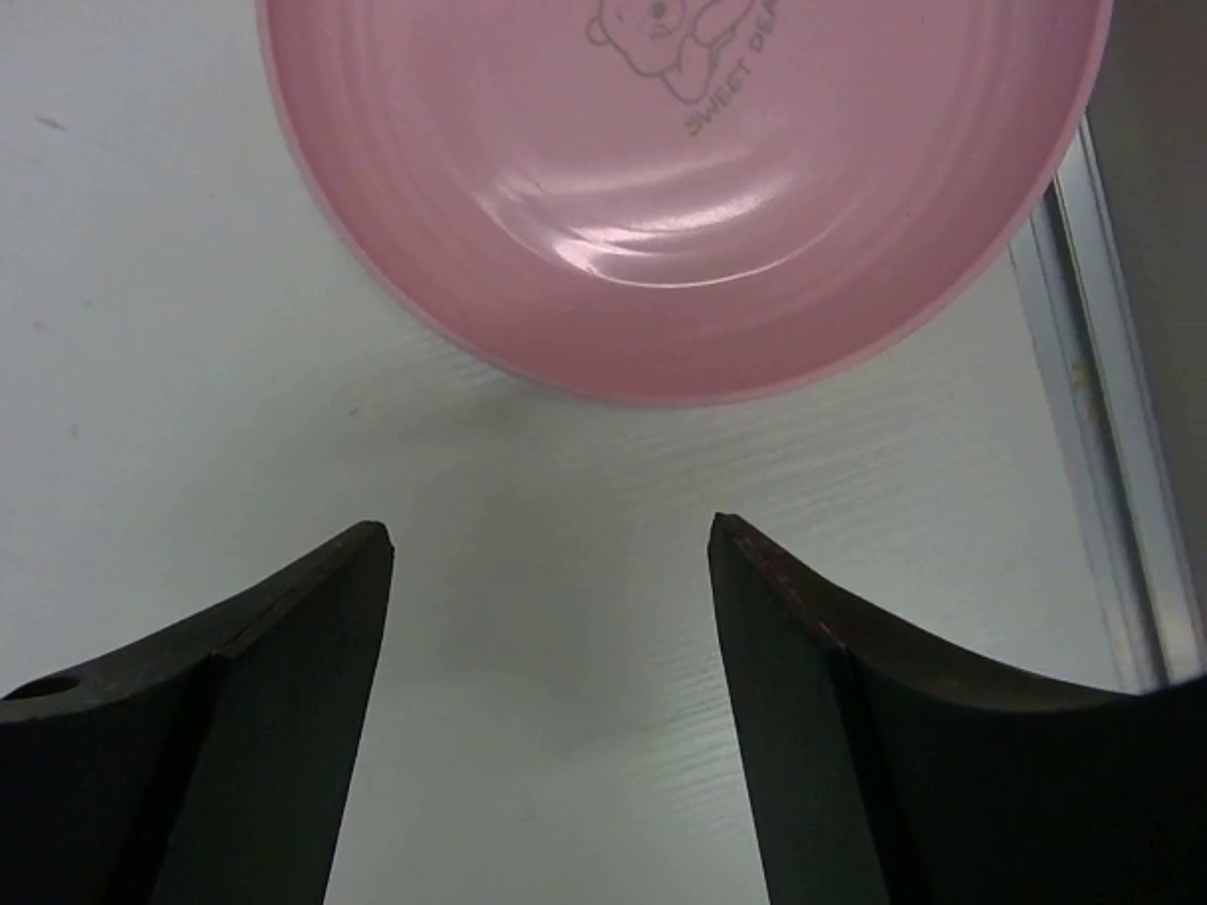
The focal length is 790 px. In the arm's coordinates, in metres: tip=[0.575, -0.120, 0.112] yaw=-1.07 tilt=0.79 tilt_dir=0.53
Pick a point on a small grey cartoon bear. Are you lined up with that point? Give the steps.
Small grey cartoon bear: pixel (671, 12)
Spot straight below the gripper: (565, 479)
Offset right in the image ≈ 0.029 m
Offset up in the image ≈ 0.126 m
Image right, in the arm's axes = (cos(yaw), sin(yaw)) = (cos(-1.07), sin(-1.07)) = (0.480, -0.877)
Image up, in the arm's axes = (-sin(yaw), cos(yaw)) = (0.877, 0.480)
Move = offset right × image right + offset up × image up = 0.029 × (0.480, -0.877) + 0.126 × (0.877, 0.480) = (0.124, 0.035) m
New position = tip + move = (0.575, -0.120) + (0.124, 0.035) = (0.699, -0.085) m
Distance to move = √(0.124² + 0.035²) = 0.129 m
Lined up (within 0.02 m)? 0.129 ≥ 0.02, so no
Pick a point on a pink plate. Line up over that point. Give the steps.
Pink plate: pixel (654, 175)
Spot straight below the gripper: (565, 479)
Offset right in the image ≈ 0.025 m
Offset up in the image ≈ 0.085 m
Image right, in the arm's axes = (cos(yaw), sin(yaw)) = (cos(-1.07), sin(-1.07)) = (0.480, -0.877)
Image up, in the arm's axes = (-sin(yaw), cos(yaw)) = (0.877, 0.480)
Move = offset right × image right + offset up × image up = 0.025 × (0.480, -0.877) + 0.085 × (0.877, 0.480) = (0.087, 0.019) m
New position = tip + move = (0.575, -0.120) + (0.087, 0.019) = (0.662, -0.101) m
Distance to move = √(0.087² + 0.019²) = 0.089 m
Lined up already (within 0.02 m)? 0.089 ≥ 0.02, so no
